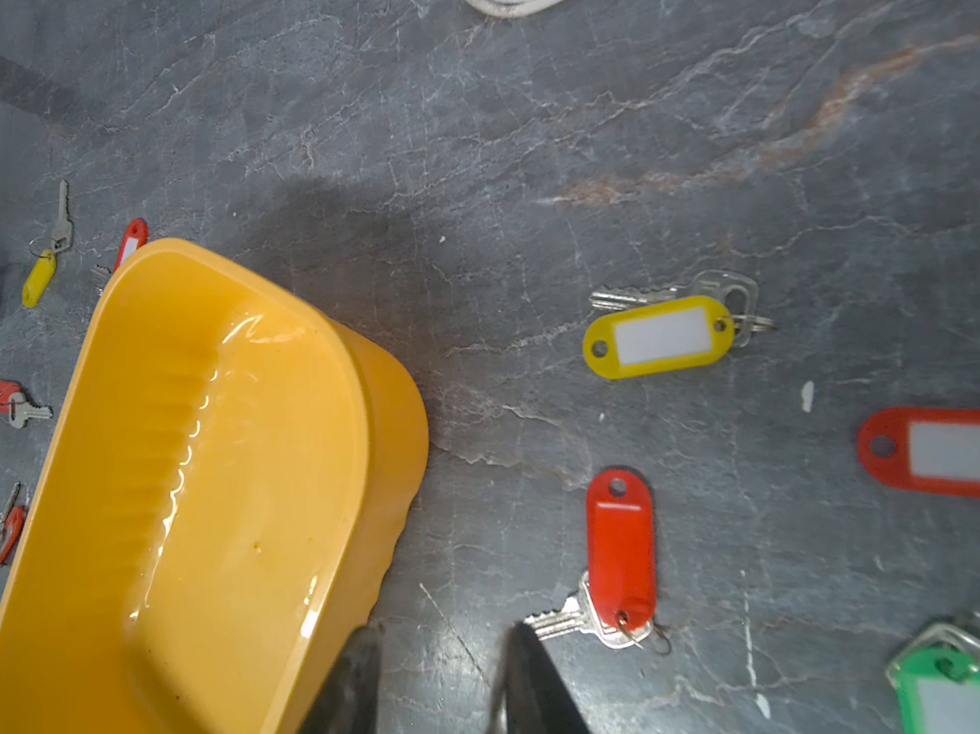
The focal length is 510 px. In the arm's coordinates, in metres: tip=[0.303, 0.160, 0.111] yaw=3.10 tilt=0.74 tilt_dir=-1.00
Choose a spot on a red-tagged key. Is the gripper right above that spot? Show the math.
Red-tagged key: pixel (620, 499)
Spot straight below the gripper: (579, 528)
Offset right in the image ≈ 0.016 m
Offset up in the image ≈ 0.012 m
Image right, in the arm's axes = (cos(yaw), sin(yaw)) = (cos(3.10), sin(3.10)) = (-0.999, 0.042)
Image up, in the arm's axes = (-sin(yaw), cos(yaw)) = (-0.042, -0.999)
Move = offset right × image right + offset up × image up = 0.016 × (-0.999, 0.042) + 0.012 × (-0.042, -0.999) = (-0.016, -0.011) m
Target = tip + move = (0.303, 0.160) + (-0.016, -0.011) = (0.287, 0.149) m
Length of the move = √((-0.016)² + (-0.011)²) = 0.019 m
Lined up (within 0.02 m)? 0.019 < 0.02, so yes
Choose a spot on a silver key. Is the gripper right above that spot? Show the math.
Silver key: pixel (63, 230)
Spot straight below the gripper: (579, 528)
Offset right in the image ≈ -0.369 m
Offset up in the image ≈ 0.162 m
Image right, in the arm's axes = (cos(yaw), sin(yaw)) = (cos(3.10), sin(3.10)) = (-0.999, 0.042)
Image up, in the arm's axes = (-sin(yaw), cos(yaw)) = (-0.042, -0.999)
Move = offset right × image right + offset up × image up = -0.369 × (-0.999, 0.042) + 0.162 × (-0.042, -0.999) = (0.362, -0.177) m
Target = tip + move = (0.303, 0.160) + (0.362, -0.177) = (0.665, -0.017) m
Length of the move = √(0.362² + (-0.177)²) = 0.403 m
Lined up (within 0.02 m)? 0.403 ≥ 0.02, so no
